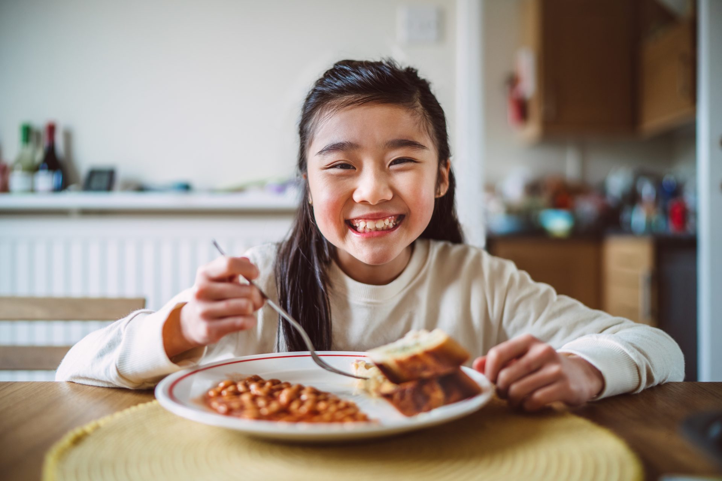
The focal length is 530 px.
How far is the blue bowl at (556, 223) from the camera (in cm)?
318.2
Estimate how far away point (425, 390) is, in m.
0.561
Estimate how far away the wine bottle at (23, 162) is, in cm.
212.9
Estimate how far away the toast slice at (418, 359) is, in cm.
58.3
